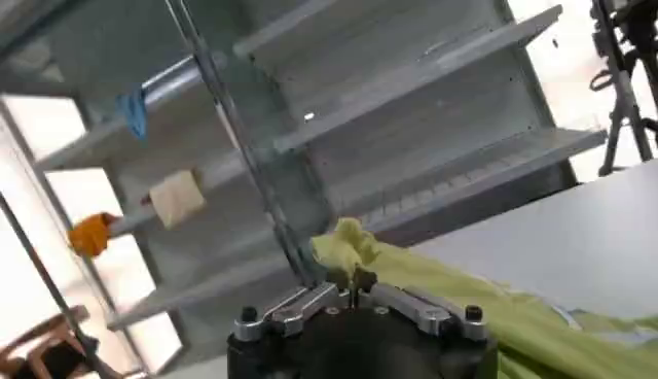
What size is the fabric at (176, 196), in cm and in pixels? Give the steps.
Physical size: about 15.5 cm
Endpoints: (167, 178), (187, 218)
Size in pixels = sqrt((187 - 167)^2 + (218 - 178)^2) = 45 px
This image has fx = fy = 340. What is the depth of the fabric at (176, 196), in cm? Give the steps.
Distance from the camera = focal length * physical size / size in pixels = 340 * 15.5 / 45 = 117.1 cm
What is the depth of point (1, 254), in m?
2.133
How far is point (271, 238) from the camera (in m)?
1.502
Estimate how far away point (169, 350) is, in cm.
202.1
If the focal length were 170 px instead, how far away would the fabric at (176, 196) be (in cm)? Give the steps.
Distance from the camera = focal length * physical size / size in pixels = 170 * 15.5 / 45 = 58.6 cm
